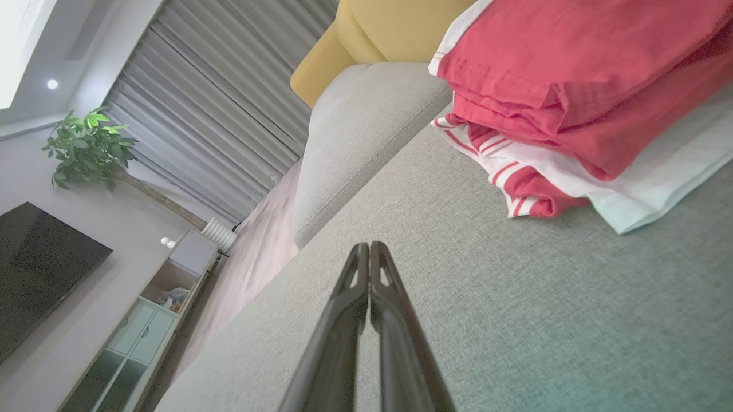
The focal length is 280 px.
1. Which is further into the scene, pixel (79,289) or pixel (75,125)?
pixel (75,125)
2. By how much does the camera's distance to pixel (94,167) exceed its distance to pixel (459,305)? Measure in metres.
2.47
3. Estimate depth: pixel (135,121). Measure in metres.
3.23
